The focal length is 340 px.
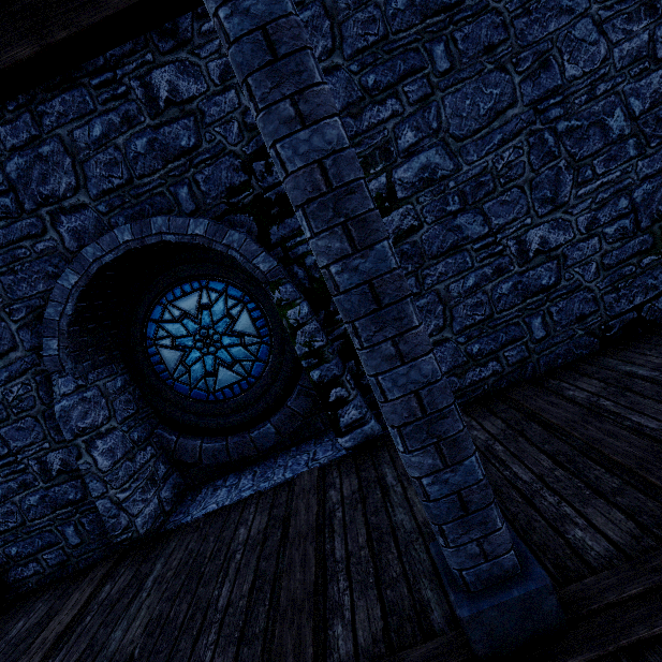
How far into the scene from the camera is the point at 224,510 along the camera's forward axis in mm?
4751

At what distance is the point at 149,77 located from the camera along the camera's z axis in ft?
13.3

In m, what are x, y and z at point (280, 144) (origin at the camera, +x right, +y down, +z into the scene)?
(-0.23, -0.87, 1.59)

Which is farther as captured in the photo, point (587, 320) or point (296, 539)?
point (587, 320)

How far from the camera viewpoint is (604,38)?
413 centimetres

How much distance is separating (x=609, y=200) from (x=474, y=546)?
15.3ft

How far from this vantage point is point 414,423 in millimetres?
1796

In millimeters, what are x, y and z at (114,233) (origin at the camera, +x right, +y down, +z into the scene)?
(-2664, -1201, 4195)

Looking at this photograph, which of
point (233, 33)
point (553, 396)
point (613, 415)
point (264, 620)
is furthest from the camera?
point (553, 396)

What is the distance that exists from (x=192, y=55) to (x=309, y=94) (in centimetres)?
364

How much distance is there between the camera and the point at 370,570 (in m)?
2.83

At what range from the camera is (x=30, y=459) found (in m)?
4.66

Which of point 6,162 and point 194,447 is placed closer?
point 6,162

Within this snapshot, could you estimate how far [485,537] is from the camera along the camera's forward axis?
189 cm

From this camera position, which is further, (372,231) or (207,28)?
(207,28)

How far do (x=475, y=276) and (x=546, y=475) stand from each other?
96.8 inches

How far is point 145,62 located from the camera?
4039 millimetres

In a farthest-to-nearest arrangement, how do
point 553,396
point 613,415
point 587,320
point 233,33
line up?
point 587,320 → point 553,396 → point 613,415 → point 233,33

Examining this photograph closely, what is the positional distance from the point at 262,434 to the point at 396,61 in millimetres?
5457

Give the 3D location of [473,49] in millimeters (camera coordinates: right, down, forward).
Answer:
(1702, -3356, 4105)

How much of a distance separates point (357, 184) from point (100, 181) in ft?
13.4

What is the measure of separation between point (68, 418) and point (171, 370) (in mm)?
1586

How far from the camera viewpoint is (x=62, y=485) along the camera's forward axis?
15.5 ft
